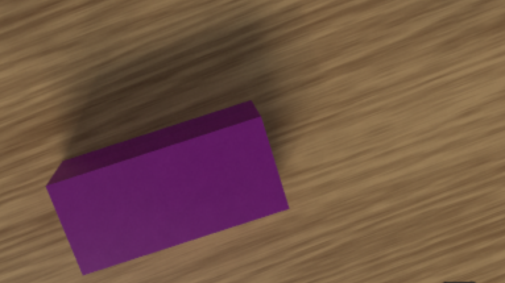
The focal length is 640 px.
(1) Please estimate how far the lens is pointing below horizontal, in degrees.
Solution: 75 deg
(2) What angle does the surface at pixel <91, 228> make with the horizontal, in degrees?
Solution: 0 deg
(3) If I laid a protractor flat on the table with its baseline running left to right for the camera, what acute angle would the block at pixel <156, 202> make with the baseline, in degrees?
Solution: 17 deg
